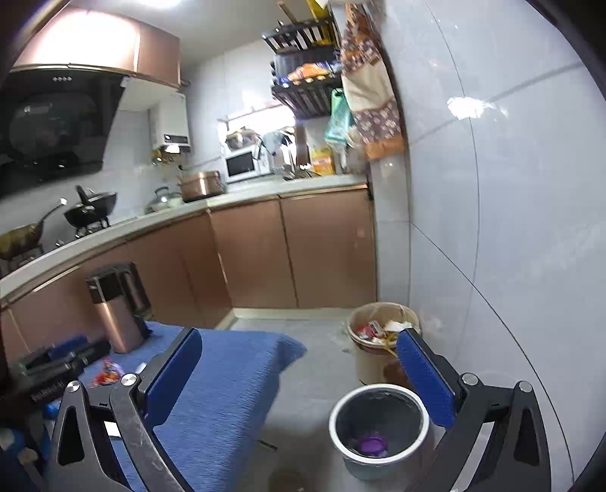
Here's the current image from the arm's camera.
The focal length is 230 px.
The distance of point x=394, y=442 from the purple scrap at x=373, y=445 is about 6.8 centimeters.
A string stretched from point x=423, y=156 to point x=356, y=282 would measure 79.0 centimeters.
The extra depth of point x=356, y=282 over point x=422, y=168 is 64.5 centimeters.
The camera is separated from the purple scrap at x=373, y=445 by 51.9 centimeters.
From where the picture was taken, point x=322, y=182 is about 106.3 centimeters away.
